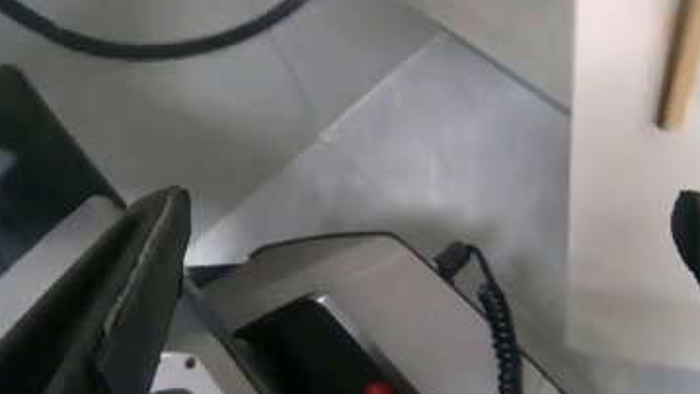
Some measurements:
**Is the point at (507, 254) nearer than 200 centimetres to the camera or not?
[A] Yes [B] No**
A

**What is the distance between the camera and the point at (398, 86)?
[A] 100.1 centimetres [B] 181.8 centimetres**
A

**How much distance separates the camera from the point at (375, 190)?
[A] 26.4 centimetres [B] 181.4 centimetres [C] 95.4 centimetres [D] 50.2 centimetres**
C

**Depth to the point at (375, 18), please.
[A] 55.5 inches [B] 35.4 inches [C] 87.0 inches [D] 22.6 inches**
B

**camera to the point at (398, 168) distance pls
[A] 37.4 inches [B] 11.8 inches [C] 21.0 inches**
A

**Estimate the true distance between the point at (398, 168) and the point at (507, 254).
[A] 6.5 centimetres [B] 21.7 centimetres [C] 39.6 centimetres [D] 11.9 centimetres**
B

